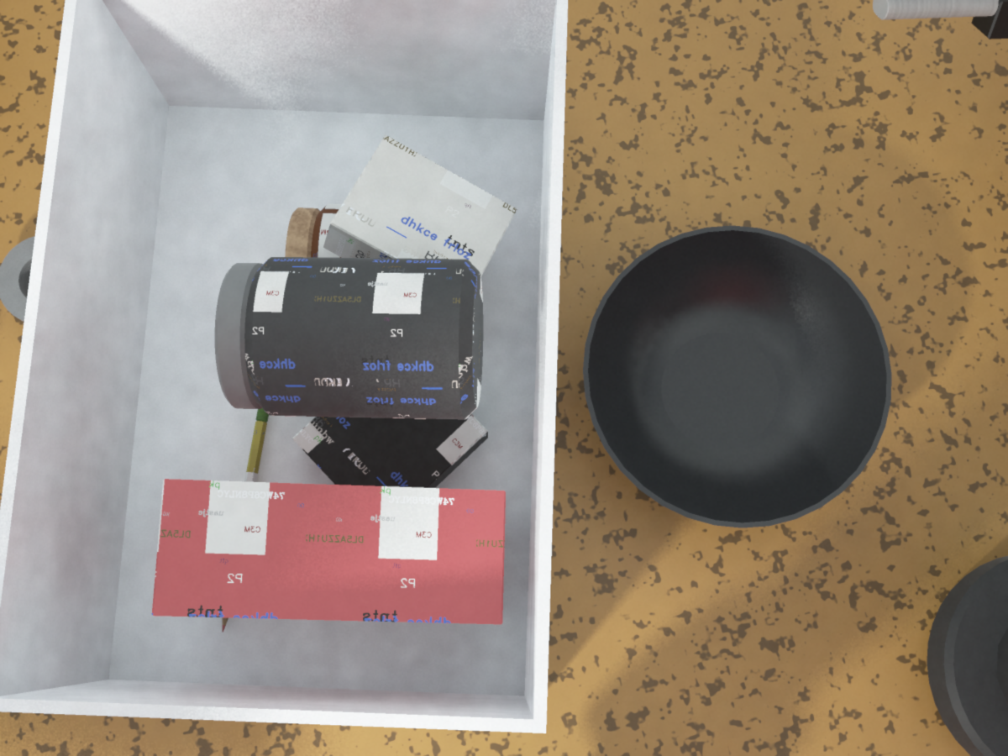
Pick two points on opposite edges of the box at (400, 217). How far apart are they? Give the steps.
True size: about 8.4 cm
Edge pixels: (351, 189), (486, 265)
Size in pixels = sqrt((486 - 351)^2 + (265 - 189)^2) = 155 px
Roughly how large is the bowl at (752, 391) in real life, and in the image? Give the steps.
True size: about 18.0 cm
Edge pixels: (627, 266), (847, 485)
Size in pixels = sqrt((847 - 627)^2 + (485 - 266)^2) = 310 px
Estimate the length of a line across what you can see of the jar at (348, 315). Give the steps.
True size: about 7.9 cm
Edge pixels: (347, 416), (349, 258)
Size in pixels = sqrt((349 - 347)^2 + (416 - 258)^2) = 158 px
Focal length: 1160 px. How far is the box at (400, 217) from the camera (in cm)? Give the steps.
Depth = focal length * true size / size in pixels = 1160 * 8.4 / 155 = 62.9 cm
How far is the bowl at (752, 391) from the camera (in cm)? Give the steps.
Depth = focal length * true size / size in pixels = 1160 * 18.0 / 310 = 67.4 cm
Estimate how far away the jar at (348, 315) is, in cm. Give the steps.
Depth = focal length * true size / size in pixels = 1160 * 7.9 / 158 = 58.0 cm
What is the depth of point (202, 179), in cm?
75.5
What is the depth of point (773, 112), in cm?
77.1
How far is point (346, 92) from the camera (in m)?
0.74
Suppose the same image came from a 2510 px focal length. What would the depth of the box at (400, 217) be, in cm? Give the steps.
Depth = focal length * true size / size in pixels = 2510 * 8.4 / 155 = 136.0 cm
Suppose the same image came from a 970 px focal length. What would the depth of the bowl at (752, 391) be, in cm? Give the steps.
Depth = focal length * true size / size in pixels = 970 * 18.0 / 310 = 56.3 cm
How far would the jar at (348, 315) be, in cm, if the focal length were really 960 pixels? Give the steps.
Depth = focal length * true size / size in pixels = 960 * 7.9 / 158 = 48.0 cm
